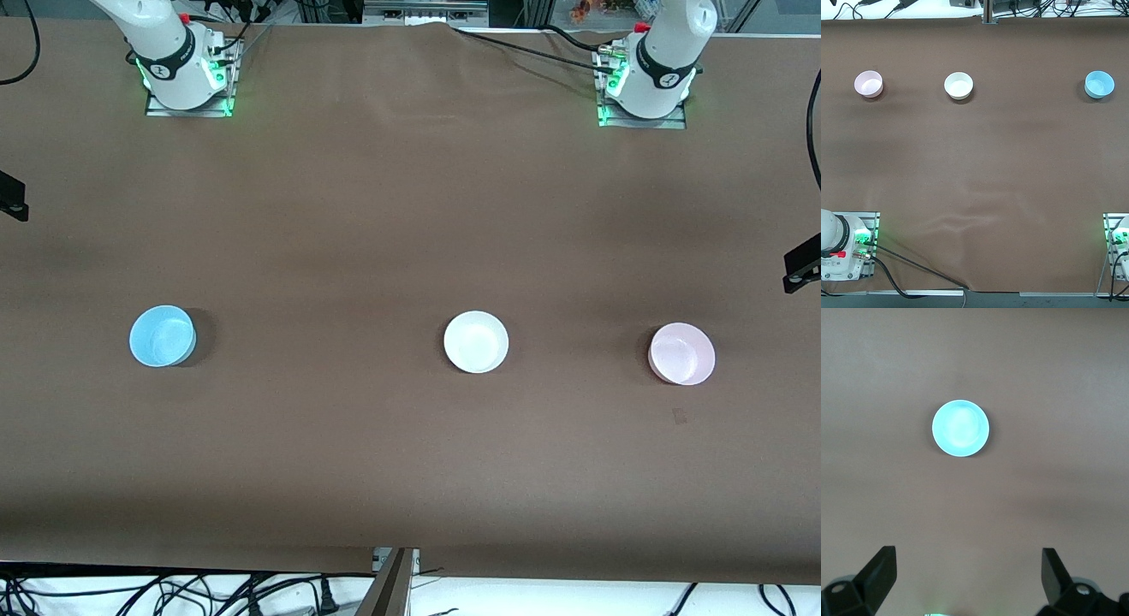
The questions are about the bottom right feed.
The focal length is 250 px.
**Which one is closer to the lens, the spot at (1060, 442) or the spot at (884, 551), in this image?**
the spot at (884, 551)

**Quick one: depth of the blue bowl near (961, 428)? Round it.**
0.57 m

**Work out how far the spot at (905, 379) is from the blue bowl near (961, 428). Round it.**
0.16 m

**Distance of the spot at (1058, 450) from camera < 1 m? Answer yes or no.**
yes

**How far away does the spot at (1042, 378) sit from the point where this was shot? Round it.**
0.55 m

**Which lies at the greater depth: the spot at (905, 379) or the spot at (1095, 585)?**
the spot at (1095, 585)

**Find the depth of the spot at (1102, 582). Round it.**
0.66 m

